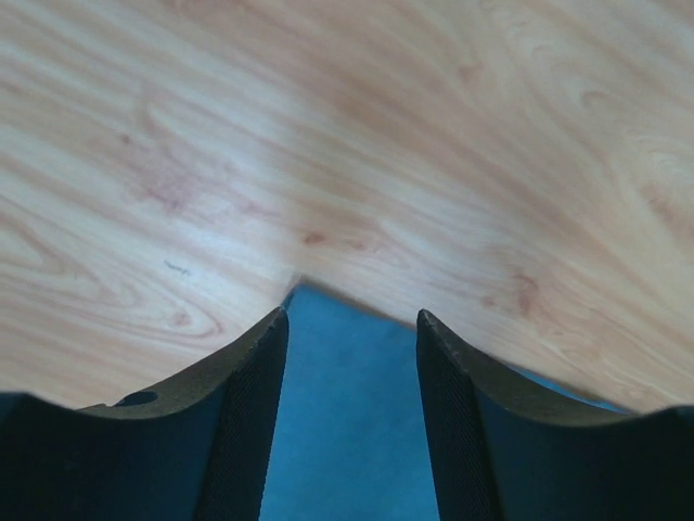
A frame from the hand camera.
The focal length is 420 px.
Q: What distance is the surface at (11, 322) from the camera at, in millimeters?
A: 202 millimeters
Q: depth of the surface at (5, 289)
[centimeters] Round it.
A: 20 centimeters
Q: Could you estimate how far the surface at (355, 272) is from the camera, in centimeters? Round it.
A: 21 centimeters
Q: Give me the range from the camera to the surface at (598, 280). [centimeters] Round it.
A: 22 centimeters
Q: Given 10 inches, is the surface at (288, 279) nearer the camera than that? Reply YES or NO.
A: YES
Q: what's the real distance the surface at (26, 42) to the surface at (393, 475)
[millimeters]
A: 278 millimeters
